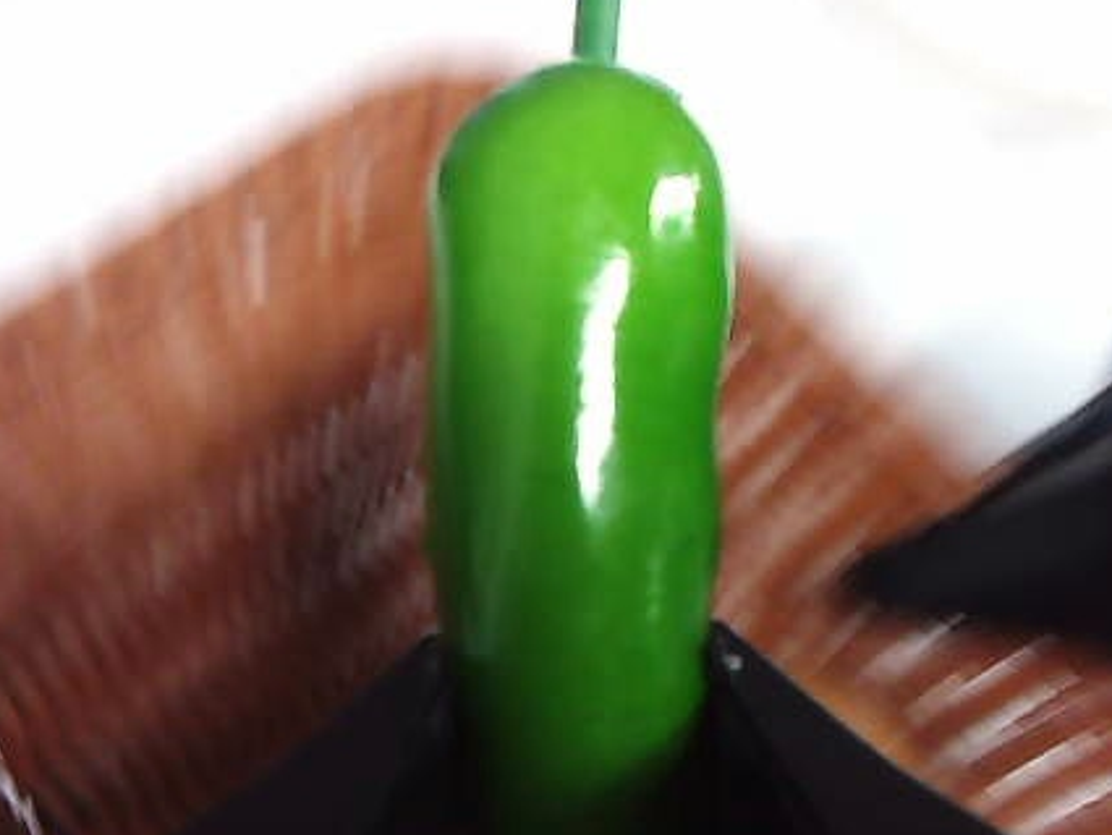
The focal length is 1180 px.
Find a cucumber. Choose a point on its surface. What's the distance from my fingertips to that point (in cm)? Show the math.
Where the fingertips would meet: pixel (581, 665), depth ≈ 13.3 cm
Cucumber: pixel (579, 503), depth ≈ 10.7 cm
Ahead = object depth - fingertip depth = 10.7 - 13.3 = -2.6 cm
Right of the fingertips ≈ 0.0 cm
Down from the fingertips ≈ -2.0 cm
Straight-line distance = sqrt(ahead^2 + right^2 + down^2) = sqrt((-2.6)^2 + 0.0^2 + (-2.0)^2) = 3.3 cm
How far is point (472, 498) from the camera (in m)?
0.110
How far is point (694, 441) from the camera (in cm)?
11.2
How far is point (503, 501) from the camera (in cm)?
10.8
